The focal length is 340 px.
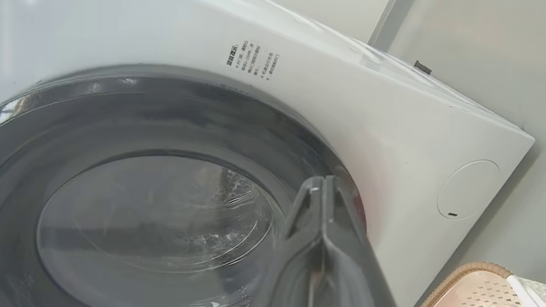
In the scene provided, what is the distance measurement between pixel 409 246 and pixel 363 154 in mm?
204

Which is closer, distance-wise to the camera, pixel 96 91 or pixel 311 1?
pixel 96 91

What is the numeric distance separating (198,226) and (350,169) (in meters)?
0.24

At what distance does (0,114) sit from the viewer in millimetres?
366

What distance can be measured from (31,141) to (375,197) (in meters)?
0.40

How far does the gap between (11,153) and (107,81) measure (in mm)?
124

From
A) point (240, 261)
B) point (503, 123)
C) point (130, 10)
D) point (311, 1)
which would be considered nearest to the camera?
point (130, 10)

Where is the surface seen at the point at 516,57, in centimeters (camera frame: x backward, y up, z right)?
(-56.5, 18.4, 45.1)

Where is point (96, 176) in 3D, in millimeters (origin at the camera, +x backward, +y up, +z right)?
(-434, -28, -204)

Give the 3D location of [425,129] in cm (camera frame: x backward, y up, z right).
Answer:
(-42.5, 3.3, 20.3)

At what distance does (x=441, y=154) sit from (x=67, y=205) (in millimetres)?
482

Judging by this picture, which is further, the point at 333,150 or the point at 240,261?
the point at 240,261

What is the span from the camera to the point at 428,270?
0.55m

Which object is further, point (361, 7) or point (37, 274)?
point (361, 7)

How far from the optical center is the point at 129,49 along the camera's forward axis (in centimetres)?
36.3

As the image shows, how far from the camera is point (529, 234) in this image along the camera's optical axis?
449mm

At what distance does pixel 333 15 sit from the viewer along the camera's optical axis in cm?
95.5

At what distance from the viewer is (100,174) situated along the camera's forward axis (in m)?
0.44

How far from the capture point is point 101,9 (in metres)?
0.35

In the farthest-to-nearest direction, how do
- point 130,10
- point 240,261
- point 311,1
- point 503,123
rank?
point 311,1 → point 240,261 → point 503,123 → point 130,10

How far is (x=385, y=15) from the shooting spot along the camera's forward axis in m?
0.96

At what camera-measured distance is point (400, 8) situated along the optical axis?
3.249ft

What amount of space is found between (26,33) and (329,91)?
0.29m
